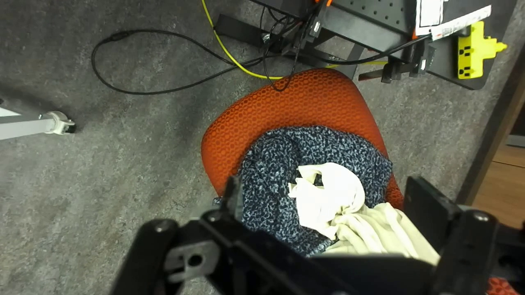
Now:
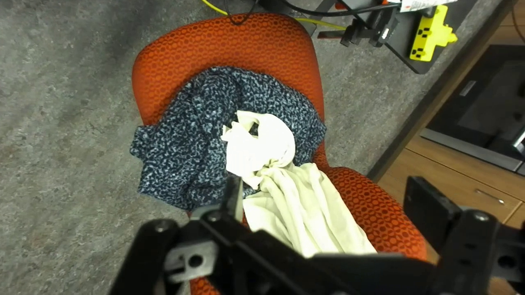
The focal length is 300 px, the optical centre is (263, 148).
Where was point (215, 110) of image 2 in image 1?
[278, 171]
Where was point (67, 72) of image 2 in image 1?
[150, 161]
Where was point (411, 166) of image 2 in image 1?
[506, 180]
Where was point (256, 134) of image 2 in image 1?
[321, 185]
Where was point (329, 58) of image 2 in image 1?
[378, 90]
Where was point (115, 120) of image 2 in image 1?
[193, 193]
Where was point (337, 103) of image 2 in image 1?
[399, 131]
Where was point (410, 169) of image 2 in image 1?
[506, 183]
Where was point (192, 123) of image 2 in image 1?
[260, 187]
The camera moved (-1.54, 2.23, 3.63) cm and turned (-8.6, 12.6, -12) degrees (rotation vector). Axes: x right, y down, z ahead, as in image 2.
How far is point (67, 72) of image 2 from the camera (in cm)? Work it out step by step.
Same point in image 1: (150, 161)
Lens distortion: small
With the camera's turn undone = (150, 161) rotated by (8.6, -12.6, 12) degrees = (70, 80)
Shift in y = 80 - 72 = 8 px, too small to triangulate
Depth by eye ~ 109.7 cm
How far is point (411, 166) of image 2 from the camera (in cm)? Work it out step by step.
Same point in image 1: (506, 180)
Lens distortion: small
With the camera's turn undone = (506, 180) rotated by (8.6, -12.6, 12) degrees = (404, 170)
Shift in x = 404 - 411 = -7 px, too small to triangulate
Depth by eye ~ 146.9 cm
